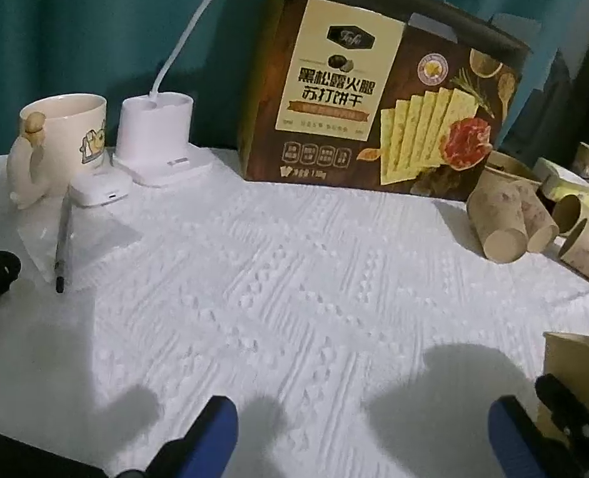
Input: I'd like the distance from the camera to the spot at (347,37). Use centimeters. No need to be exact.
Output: about 36 cm
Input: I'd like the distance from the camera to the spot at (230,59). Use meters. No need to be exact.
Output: about 0.47 m
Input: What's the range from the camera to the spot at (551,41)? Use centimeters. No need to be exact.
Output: about 46 cm
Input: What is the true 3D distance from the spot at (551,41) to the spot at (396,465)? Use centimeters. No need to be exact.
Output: about 64 cm
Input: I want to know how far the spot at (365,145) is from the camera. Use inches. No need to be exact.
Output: about 18 in
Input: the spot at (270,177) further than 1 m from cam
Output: nope
